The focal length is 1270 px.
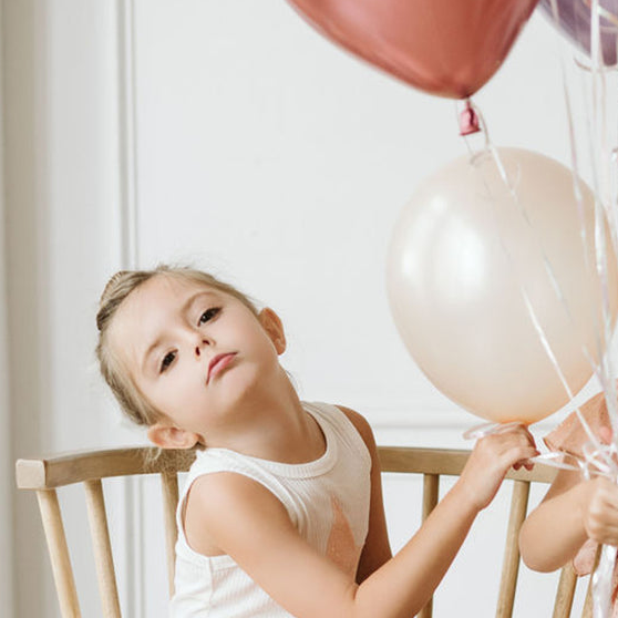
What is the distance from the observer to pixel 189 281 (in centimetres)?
125

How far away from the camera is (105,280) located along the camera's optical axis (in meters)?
1.99

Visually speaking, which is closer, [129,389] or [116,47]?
[129,389]

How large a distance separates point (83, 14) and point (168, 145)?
229 millimetres

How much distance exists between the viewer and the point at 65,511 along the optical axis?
1.97m

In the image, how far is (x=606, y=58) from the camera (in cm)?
98

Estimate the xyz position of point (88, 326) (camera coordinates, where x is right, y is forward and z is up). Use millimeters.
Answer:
(-332, 1963, -27)

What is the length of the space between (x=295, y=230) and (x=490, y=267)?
103 centimetres

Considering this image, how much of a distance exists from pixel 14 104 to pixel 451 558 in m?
1.22

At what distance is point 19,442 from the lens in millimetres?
1973

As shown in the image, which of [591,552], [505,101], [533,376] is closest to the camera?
[533,376]

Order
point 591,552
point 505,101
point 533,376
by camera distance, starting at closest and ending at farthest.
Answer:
point 533,376 → point 591,552 → point 505,101

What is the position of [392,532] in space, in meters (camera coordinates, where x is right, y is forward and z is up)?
(0.13, 1.91, -0.34)

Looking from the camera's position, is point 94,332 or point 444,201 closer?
point 444,201

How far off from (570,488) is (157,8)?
1165 mm

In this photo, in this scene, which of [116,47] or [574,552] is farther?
[116,47]

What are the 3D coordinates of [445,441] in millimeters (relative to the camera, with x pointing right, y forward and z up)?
(207, 1915, -201)

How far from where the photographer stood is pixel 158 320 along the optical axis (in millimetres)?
1203

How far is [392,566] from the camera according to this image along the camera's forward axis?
3.42 ft

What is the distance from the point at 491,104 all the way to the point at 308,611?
104 centimetres

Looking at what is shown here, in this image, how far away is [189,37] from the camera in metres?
1.97

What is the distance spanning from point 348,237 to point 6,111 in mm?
547

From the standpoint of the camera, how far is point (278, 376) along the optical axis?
4.08ft
